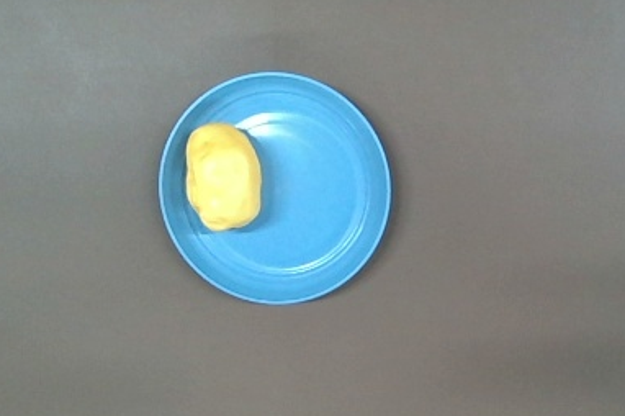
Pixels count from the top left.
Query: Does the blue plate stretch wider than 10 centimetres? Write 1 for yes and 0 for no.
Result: 1
